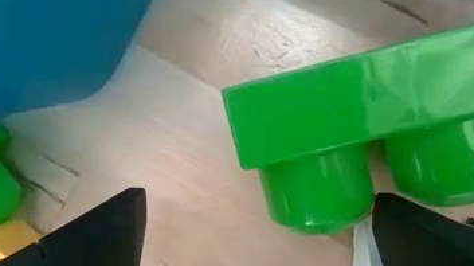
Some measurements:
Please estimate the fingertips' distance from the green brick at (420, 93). 4.5 cm
